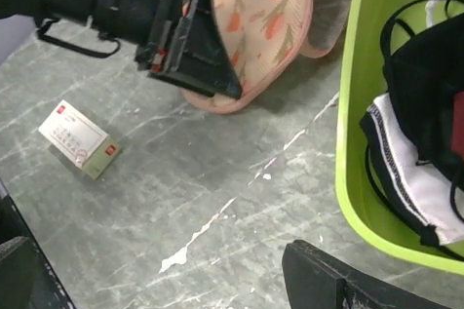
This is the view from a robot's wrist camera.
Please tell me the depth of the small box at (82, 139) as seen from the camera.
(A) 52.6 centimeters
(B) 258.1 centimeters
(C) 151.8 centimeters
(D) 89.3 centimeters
A
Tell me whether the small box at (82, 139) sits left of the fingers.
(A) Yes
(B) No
A
